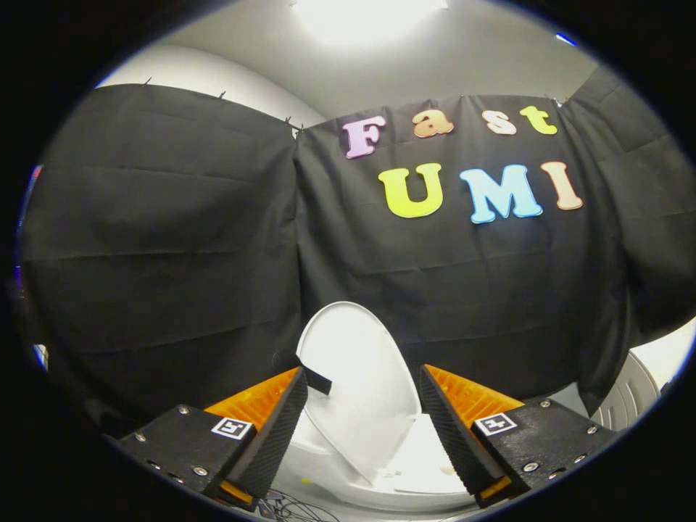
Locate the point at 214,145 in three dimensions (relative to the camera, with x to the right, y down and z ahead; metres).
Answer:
(-0.661, -0.648, 0.896)

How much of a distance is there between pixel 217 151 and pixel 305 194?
57.8 centimetres

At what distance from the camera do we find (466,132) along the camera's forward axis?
0.983 metres

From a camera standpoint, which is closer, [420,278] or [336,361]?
[336,361]

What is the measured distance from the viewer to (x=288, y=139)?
1346 mm

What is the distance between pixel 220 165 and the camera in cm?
92.7

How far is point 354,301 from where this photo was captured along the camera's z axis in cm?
116.6

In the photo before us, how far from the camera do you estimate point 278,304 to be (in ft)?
3.615

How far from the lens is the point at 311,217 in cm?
126.5

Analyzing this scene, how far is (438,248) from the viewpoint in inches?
40.44

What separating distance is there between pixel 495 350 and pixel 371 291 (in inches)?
27.79

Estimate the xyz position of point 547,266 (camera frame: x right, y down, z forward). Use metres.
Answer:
(0.919, 0.017, 0.822)

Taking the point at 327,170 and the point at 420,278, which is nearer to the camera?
the point at 420,278

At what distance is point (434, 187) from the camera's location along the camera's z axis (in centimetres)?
104.7

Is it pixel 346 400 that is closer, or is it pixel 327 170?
pixel 346 400

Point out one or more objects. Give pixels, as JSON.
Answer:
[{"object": "white toilet", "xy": [359, 486]}, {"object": "toilet lid", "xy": [359, 377]}]

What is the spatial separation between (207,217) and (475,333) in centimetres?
133.3

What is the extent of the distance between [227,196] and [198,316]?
24.08 inches
